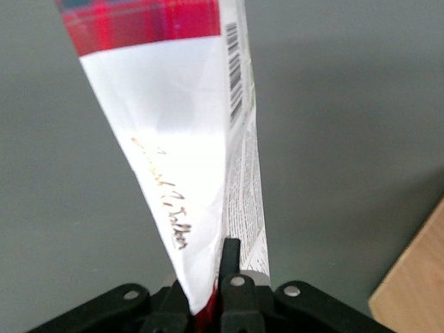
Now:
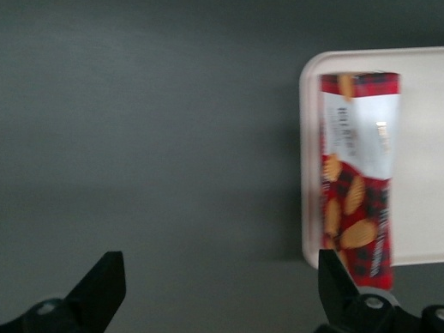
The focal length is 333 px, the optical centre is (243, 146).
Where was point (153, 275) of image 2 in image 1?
[347, 112]
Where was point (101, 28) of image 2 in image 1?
out of view
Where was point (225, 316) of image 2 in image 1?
[404, 141]
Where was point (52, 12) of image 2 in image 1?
out of view
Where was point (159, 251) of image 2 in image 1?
[352, 91]
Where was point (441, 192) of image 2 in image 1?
out of view
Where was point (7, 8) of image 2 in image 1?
out of view
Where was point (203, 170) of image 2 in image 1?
[392, 14]
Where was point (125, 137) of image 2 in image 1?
out of view
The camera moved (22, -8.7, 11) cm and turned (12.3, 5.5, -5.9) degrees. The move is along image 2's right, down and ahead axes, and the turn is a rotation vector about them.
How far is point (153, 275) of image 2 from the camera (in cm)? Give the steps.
Same point in image 1: (347, 112)
Lens distortion: small
With the camera's turn undone = (347, 112) rotated by (-12.3, -5.5, 5.9) degrees = (312, 193)
Parallax in x = 312 - 153 = 159 px
Pixels from centre = 312 - 243 = 69 px
Depth = (focal length * move right - pixels from centre * move ahead) / parallax = (333 * 22 - 69 * 11) / 159 = (7326 - 759) / 159 = 6567 / 159 = 41.3 cm
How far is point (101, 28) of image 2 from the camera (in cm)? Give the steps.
Same point in image 1: out of view, so can't triangulate
Depth ~ 36.2 cm
